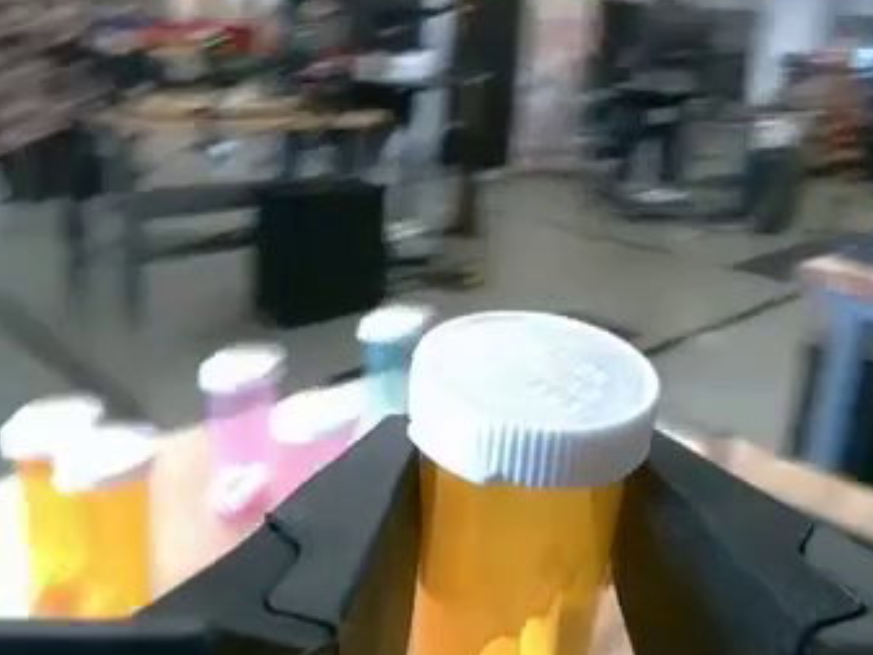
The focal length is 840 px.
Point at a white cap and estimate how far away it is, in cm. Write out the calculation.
Position in the image: (532, 387)
Edges: (409, 392), (657, 407)
Apparent size = √((657 - 409)² + (407 - 392)²) = 248 px
True size ≈ 2.6 cm
Depth = focal length · true size / apparent size = 840 · 2.6 / 248 = 8.8 cm
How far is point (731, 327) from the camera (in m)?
3.812
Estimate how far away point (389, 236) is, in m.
3.603
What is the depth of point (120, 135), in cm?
292.1
